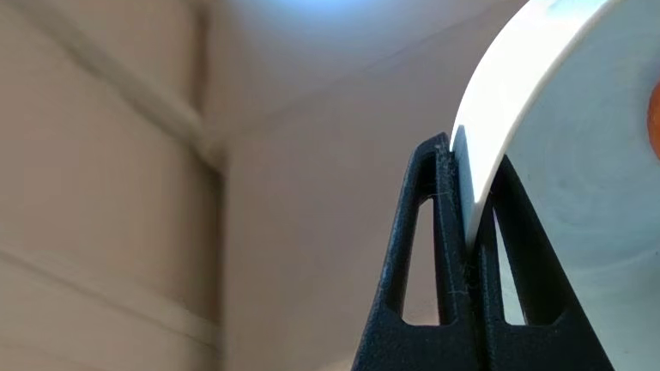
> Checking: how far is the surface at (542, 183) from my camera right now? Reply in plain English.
Seen from the camera, the surface at (542, 183) lies at a depth of 16.0 centimetres.
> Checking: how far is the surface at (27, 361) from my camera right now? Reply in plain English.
Seen from the camera, the surface at (27, 361) lies at a depth of 34.0 centimetres.
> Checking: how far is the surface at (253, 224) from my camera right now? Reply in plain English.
Seen from the camera, the surface at (253, 224) lies at a depth of 45.6 centimetres.
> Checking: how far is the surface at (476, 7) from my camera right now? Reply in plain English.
Seen from the camera, the surface at (476, 7) lies at a depth of 47.3 centimetres.
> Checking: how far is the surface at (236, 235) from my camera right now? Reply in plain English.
Seen from the camera, the surface at (236, 235) lies at a depth of 46.0 centimetres.
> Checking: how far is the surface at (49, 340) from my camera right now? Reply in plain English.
Seen from the camera, the surface at (49, 340) lies at a depth of 35.8 centimetres.
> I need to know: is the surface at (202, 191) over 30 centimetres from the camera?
yes
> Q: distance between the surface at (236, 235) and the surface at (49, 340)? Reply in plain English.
Straight-line distance, the surface at (236, 235) to the surface at (49, 340): 14.7 centimetres.
